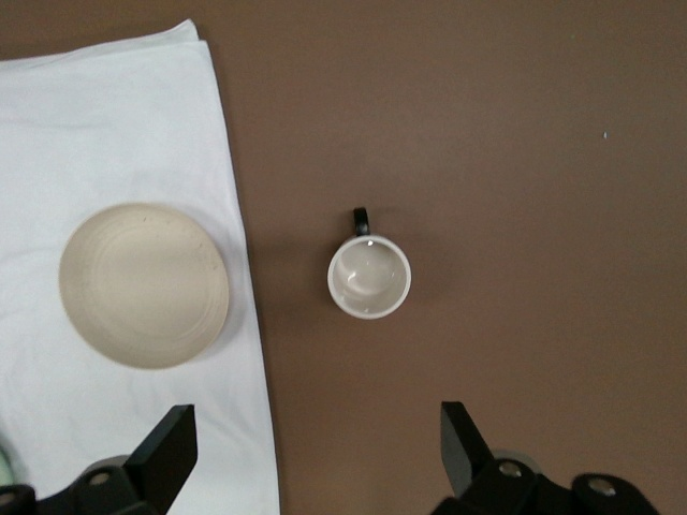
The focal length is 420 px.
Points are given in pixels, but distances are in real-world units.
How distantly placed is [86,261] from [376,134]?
0.421m

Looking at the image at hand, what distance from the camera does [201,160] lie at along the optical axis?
53.8 cm

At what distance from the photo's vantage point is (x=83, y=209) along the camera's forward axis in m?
0.552

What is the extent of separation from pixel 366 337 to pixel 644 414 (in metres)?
0.413

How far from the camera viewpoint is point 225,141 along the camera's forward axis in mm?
534

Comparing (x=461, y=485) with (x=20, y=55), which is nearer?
(x=461, y=485)

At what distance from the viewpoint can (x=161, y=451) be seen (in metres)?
0.120

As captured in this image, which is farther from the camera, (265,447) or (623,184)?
(265,447)

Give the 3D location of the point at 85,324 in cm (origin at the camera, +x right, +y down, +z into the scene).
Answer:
(-35.2, 8.8, 55.6)

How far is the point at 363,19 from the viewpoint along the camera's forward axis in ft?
1.673

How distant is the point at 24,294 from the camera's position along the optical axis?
57.4 cm

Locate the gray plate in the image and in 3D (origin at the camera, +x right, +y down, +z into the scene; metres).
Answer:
(144,285), at (-0.274, 0.036, 0.563)

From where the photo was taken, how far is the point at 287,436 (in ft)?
1.988

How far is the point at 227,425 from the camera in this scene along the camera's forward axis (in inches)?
23.61

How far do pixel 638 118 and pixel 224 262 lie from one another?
56.4cm

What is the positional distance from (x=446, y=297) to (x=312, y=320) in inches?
7.29

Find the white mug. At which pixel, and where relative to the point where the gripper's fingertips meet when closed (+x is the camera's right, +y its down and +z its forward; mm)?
(368,279), offset (41, -32, 397)

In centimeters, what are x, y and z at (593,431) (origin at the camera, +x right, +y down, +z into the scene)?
(35.6, 24.9, 59.3)

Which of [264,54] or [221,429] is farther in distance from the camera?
[221,429]
